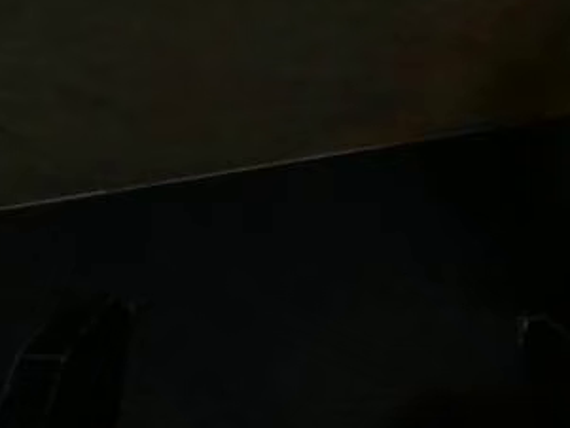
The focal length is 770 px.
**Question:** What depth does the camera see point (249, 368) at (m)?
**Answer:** 0.690 meters.

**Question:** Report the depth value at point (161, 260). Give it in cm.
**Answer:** 71.2 centimeters.

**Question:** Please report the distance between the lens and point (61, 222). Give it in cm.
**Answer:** 72.9 centimeters.

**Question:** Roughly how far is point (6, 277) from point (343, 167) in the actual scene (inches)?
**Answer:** 13.2 inches.

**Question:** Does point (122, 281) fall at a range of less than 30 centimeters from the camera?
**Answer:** No.

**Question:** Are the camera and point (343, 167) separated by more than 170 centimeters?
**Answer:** No.

